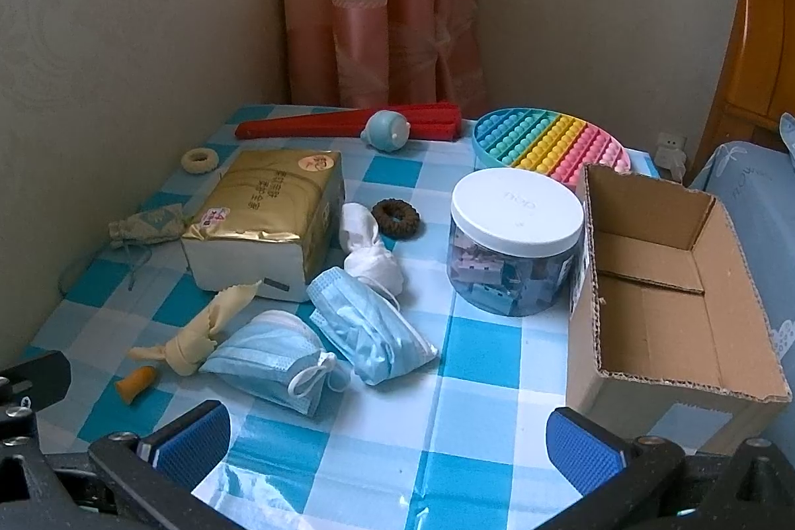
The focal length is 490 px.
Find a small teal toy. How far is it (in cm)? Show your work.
Position in the image: (385, 130)
Endpoints: (367, 120), (406, 143)
Size in pixels = √((406 − 367)² + (143 − 120)²) = 45 px
Real size ≈ 4.9 cm
Depth = focal length × real size ÷ size in pixels = 490 × 4.9 ÷ 45 = 53.4 cm
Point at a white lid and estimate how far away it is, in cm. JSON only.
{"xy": [511, 243], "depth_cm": 31.1}
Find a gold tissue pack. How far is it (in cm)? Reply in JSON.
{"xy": [268, 231], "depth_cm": 32.7}
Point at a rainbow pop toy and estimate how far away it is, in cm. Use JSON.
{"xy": [550, 145], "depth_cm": 53.4}
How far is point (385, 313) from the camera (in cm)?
31.3
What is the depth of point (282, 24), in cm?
68.9
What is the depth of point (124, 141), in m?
0.410
